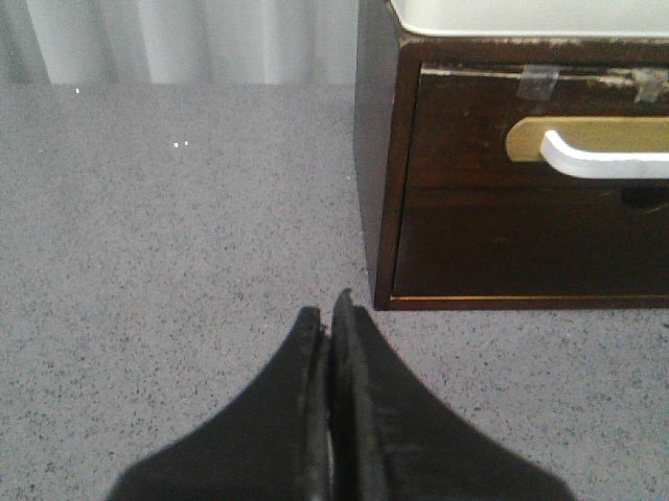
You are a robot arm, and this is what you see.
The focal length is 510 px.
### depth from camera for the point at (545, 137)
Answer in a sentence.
In camera coordinates, the point at (545, 137) has a depth of 11.6 inches.

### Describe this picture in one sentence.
A dark gripper points out over a speckled grey surface towards a dark brown box-like piece with a white top and a white handle-like bar on its front.

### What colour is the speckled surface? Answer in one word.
Grey

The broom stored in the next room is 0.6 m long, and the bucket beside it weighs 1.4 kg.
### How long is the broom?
0.6 m

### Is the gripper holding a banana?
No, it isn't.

